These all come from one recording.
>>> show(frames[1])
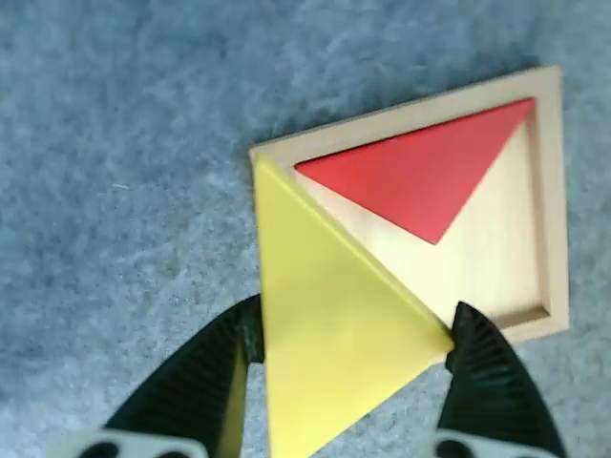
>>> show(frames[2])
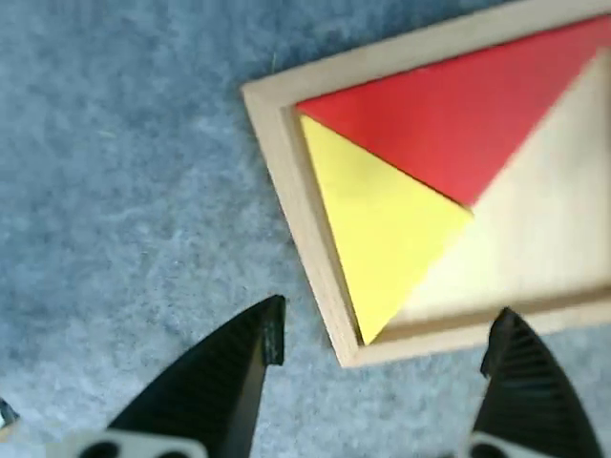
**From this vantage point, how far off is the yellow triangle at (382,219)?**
Approx. 15.1 centimetres.

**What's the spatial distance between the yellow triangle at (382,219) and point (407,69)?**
Approx. 5.0 centimetres.

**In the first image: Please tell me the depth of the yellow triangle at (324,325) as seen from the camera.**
Approx. 11.1 centimetres.

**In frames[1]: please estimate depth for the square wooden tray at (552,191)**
Approx. 17.9 centimetres.

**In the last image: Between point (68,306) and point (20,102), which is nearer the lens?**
Point (20,102).

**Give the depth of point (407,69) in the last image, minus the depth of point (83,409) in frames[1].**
-7.8 centimetres.

